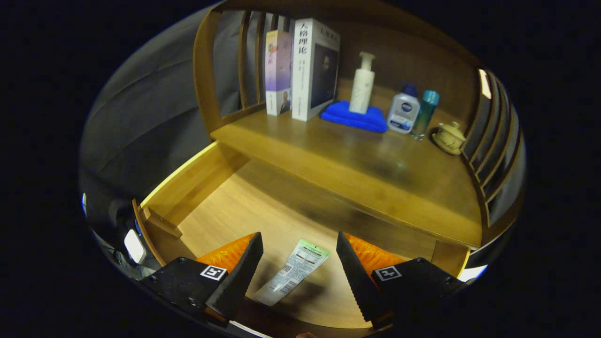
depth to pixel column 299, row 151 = 0.216 m.
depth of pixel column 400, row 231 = 0.224 m.
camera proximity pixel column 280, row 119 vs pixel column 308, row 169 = Pixel column 308, row 169.
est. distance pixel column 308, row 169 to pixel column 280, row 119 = 0.165 m.
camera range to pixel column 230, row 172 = 0.311 m.
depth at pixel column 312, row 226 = 0.246 m.
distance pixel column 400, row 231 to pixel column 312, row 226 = 0.164 m.
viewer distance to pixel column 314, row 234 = 0.234 m.
